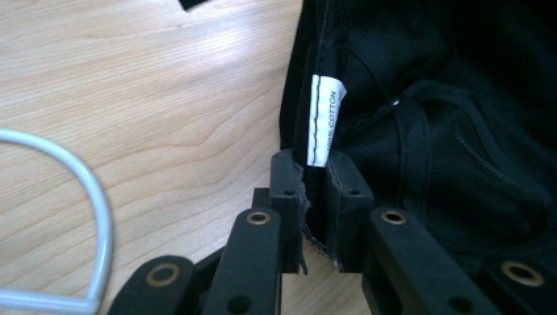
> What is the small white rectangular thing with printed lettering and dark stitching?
It is a fabric tag sewn onto the black cloth.
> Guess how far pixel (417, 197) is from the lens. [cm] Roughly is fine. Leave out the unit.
12
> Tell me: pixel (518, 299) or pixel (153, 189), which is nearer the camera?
pixel (518, 299)
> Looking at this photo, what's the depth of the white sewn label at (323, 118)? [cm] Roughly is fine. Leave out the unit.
9
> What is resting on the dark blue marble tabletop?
The surface isn't dark blue marble; it is light-coloured with a wood grain, and black fabric is resting on it.
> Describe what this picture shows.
A robot gripper with dark jaws is at the edge of a piece of black fabric with a white tag, on a light wood-grain surface with a curved pale tubular object at the left.
